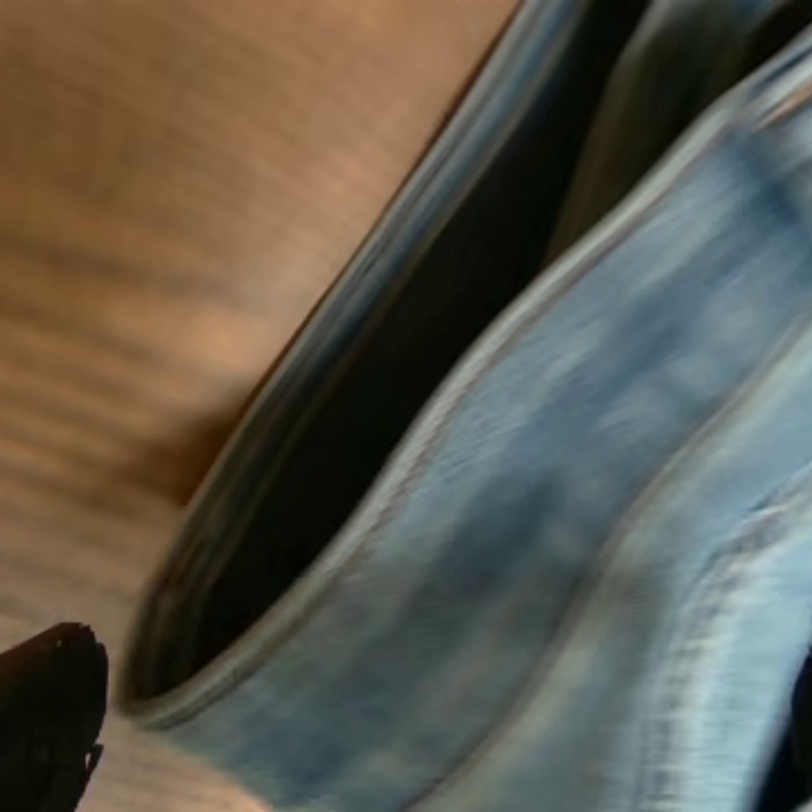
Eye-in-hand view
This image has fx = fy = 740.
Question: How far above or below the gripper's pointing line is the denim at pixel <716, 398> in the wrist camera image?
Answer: up by 24mm

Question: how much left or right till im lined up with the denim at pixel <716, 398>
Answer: right by 41mm

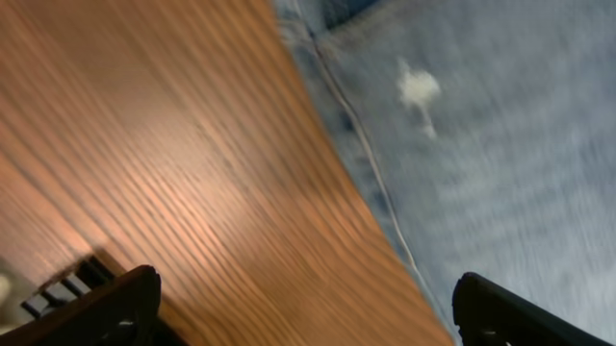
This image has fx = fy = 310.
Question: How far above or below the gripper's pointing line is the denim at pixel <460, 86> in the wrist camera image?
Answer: up by 41mm

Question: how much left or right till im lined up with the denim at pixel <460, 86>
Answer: right by 82mm

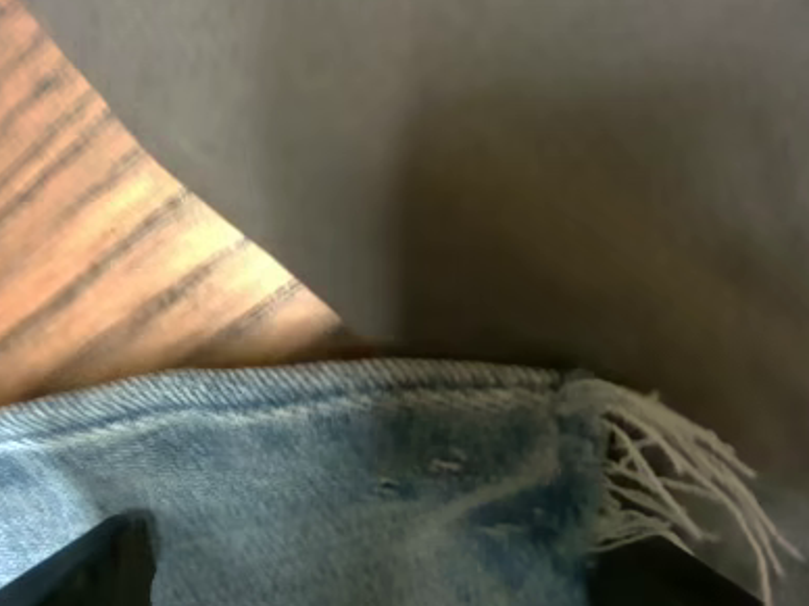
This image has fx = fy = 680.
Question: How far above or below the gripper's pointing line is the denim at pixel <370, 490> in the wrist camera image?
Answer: up by 6mm

